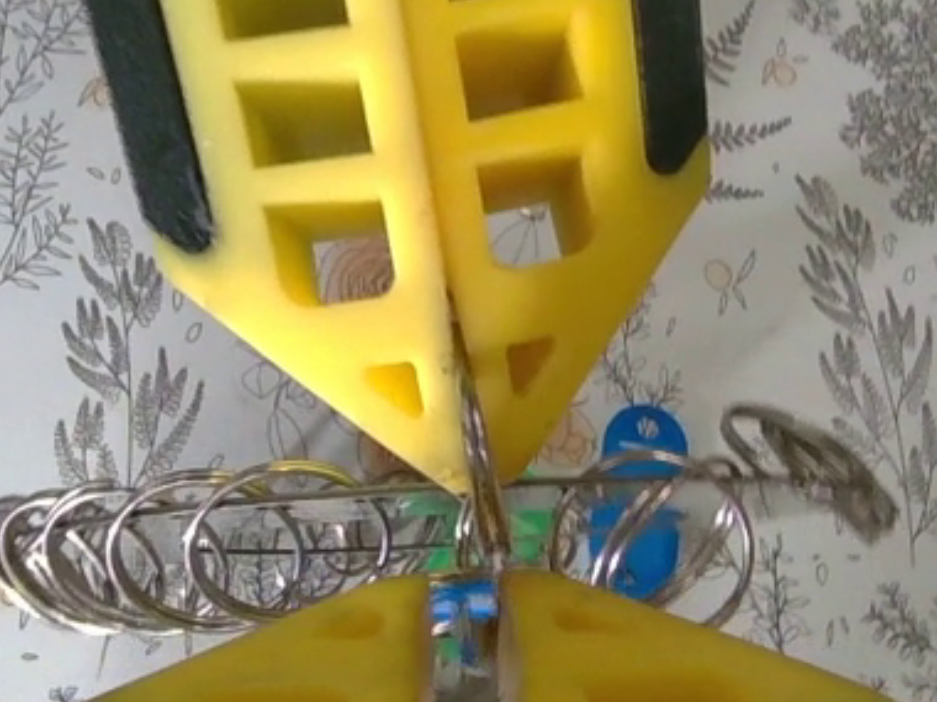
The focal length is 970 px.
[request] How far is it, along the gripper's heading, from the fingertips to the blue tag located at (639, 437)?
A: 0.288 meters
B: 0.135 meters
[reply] B
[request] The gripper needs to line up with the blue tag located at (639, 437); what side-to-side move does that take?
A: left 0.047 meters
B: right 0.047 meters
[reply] B
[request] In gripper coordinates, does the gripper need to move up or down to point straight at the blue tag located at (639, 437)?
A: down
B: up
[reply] A
